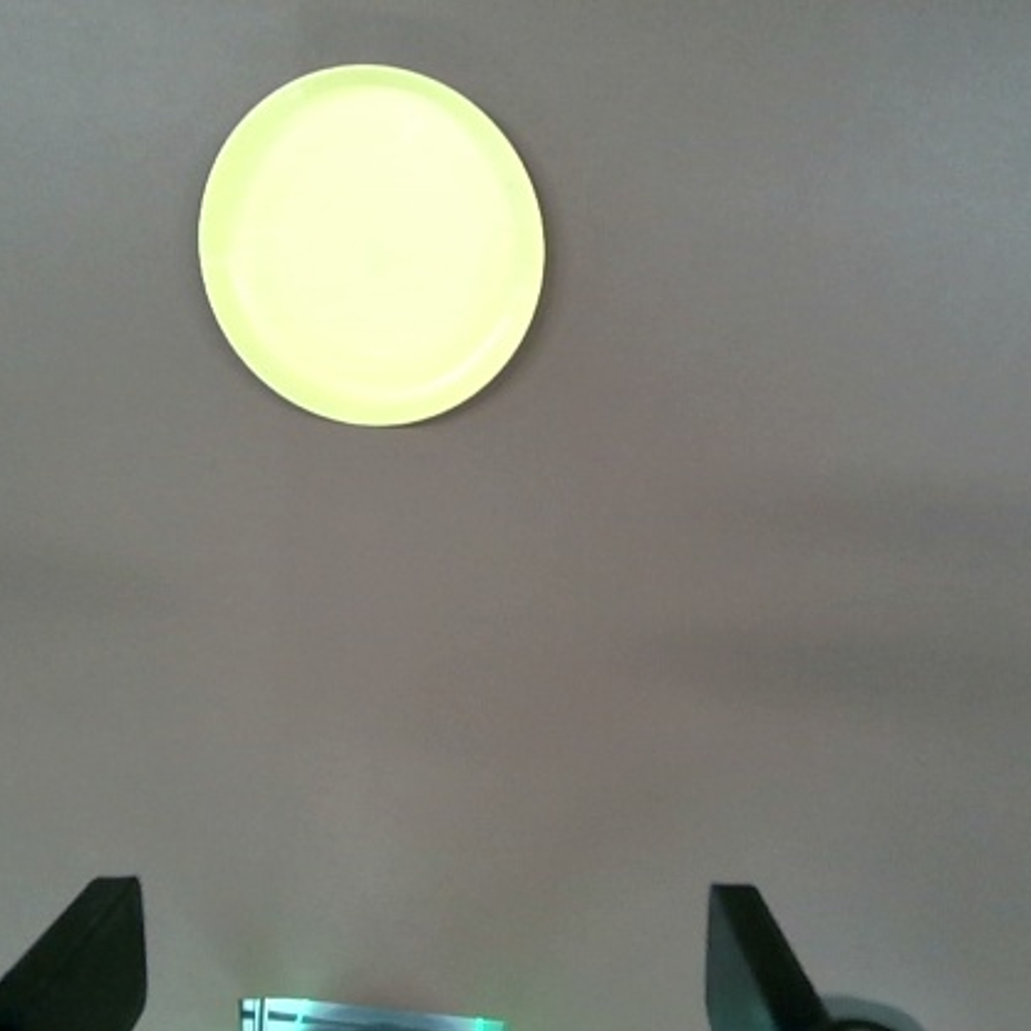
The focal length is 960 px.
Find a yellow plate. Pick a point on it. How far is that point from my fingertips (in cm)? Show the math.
Where the fingertips would meet: at (436, 908), depth ≈ 16.4 cm
Yellow plate: at (372, 246), depth ≈ 52.3 cm
Forward = object depth − fingertip depth = 52.3 − 16.4 = 35.9 cm
Right of the fingertips ≈ -5.8 cm
Down from the fingertips ≈ -23.0 cm
Distance = √(forward² + right² + down²) = √(35.9² + (-5.8)² + (-23.0)²) = 43.0 cm
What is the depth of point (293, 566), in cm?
58.5
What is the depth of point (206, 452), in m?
0.564
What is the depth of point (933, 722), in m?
0.609
